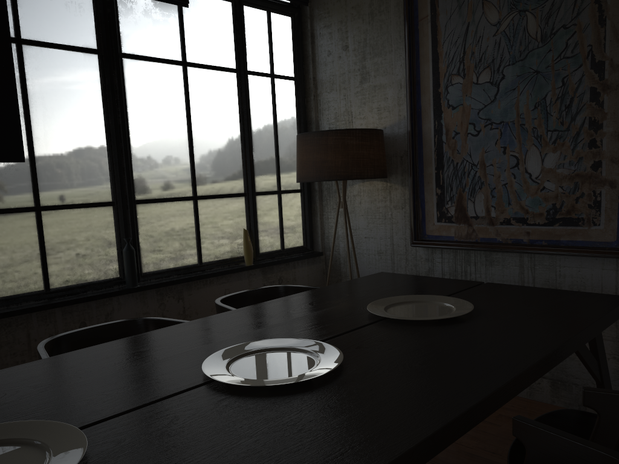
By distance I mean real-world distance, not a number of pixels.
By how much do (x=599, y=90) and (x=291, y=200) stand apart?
266 centimetres

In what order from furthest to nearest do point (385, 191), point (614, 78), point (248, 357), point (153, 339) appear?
1. point (385, 191)
2. point (614, 78)
3. point (153, 339)
4. point (248, 357)

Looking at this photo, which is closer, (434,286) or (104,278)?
(434,286)

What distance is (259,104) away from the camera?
15.4 feet

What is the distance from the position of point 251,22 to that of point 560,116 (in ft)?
8.63

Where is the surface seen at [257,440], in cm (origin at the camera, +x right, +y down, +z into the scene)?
(-14, 51, 143)

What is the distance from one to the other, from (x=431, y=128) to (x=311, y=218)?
59.7 inches

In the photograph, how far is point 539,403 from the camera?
12.7 ft

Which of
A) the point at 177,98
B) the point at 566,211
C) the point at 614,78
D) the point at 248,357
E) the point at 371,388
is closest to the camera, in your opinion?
the point at 371,388

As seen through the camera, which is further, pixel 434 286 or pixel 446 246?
pixel 446 246

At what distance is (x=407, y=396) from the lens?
5.46 ft

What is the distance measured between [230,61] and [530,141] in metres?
2.45

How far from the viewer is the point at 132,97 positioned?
12.7 feet

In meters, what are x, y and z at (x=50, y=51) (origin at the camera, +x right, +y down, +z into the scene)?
(-1.66, -1.27, 3.44)

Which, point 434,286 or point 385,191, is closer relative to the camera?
point 434,286

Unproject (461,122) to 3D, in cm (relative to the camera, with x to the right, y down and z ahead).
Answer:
(113, -94, 400)

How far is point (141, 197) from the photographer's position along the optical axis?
3944 mm

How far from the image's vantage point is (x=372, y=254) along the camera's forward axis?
15.8 ft

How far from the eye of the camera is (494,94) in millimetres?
3793

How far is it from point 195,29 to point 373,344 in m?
3.14

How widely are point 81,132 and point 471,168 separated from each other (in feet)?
9.09

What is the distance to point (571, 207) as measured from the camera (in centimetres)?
353

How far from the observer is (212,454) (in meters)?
1.36
